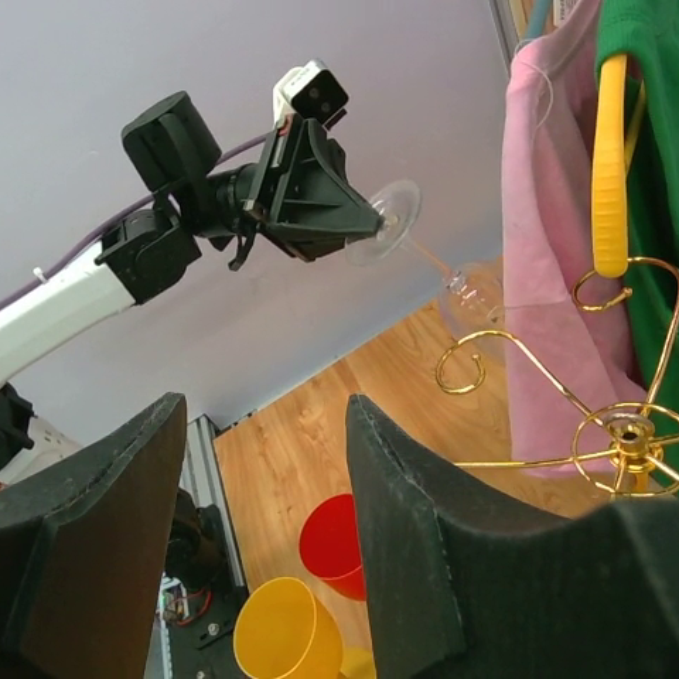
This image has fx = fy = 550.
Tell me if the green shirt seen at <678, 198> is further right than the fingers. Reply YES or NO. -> YES
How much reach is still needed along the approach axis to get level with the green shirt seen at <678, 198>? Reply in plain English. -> In the gripper's forward direction, the gap from the tips to the green shirt seen at <678, 198> measures 18.0 centimetres.
